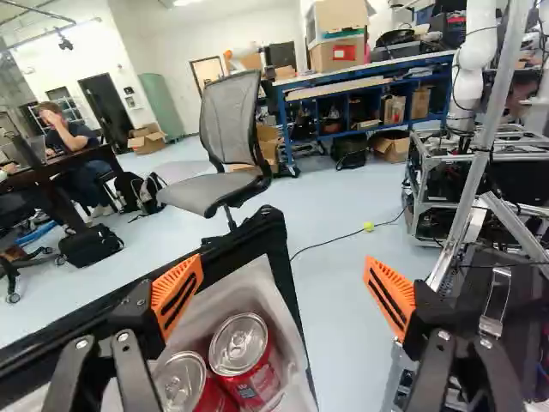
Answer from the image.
Between point x=95, y=186 and point x=255, y=28, what's the distance in meters? Use a full sentence. The vector from point x=95, y=186 to point x=255, y=28 has a length of 5.59m.
the depth at point x=336, y=120 in meters? Use a full sentence. Point x=336, y=120 sits 2.37m from the camera.
How far off is point x=336, y=120 from point x=114, y=166 in meters? Use a full sentence. Going straight from point x=114, y=166 to point x=336, y=120 covers 2.48m.
What's the camera depth reading for point x=95, y=186 in meters? Use a full sentence. Measured from the camera, point x=95, y=186 is 2.18m away.
is point x=114, y=166 closer than 0.87m to the camera
Return a boolean. false
